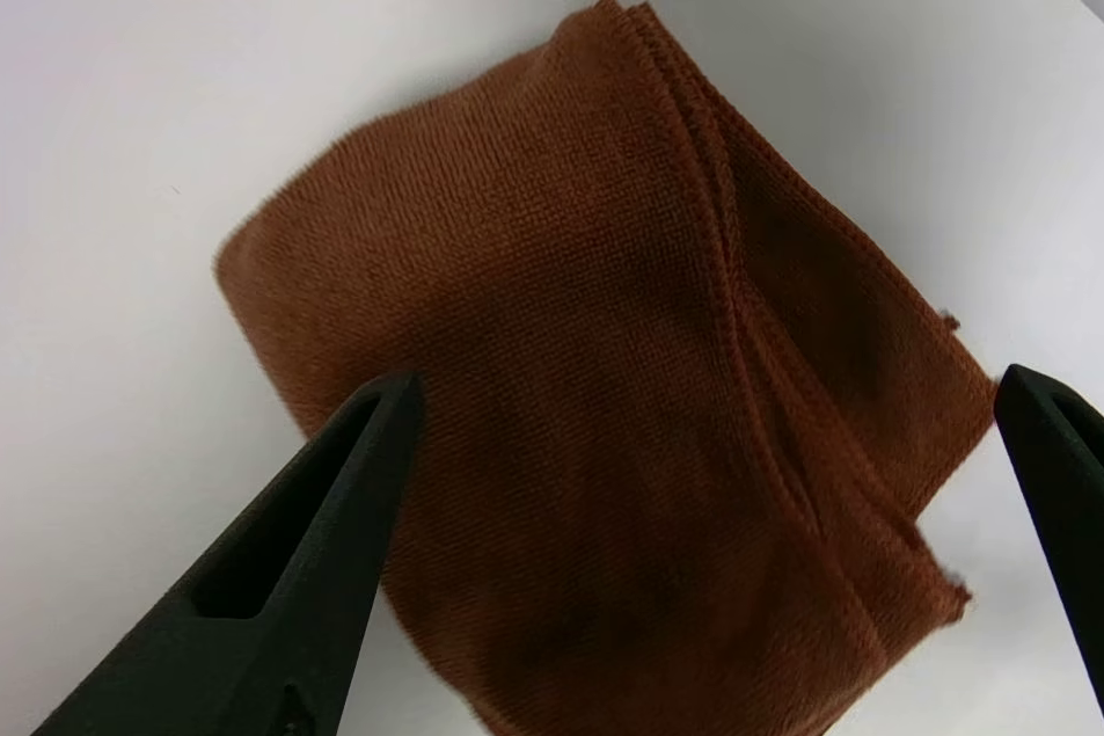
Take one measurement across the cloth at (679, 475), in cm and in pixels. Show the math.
Actual span ≈ 15.4 cm
Edges: (389, 115), (858, 698)
Span in pixels = √((858 - 389)² + (698 - 115)²) = 748 px
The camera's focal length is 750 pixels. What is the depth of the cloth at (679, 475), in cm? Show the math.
Depth = focal length · actual span / span in pixels = 750 · 15.4 / 748 = 15.4 cm
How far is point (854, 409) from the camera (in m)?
0.176
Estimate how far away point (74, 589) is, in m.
0.178
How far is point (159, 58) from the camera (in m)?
0.175
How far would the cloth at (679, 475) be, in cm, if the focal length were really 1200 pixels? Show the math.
Depth = focal length · actual span / span in pixels = 1200 · 15.4 / 748 = 24.7 cm
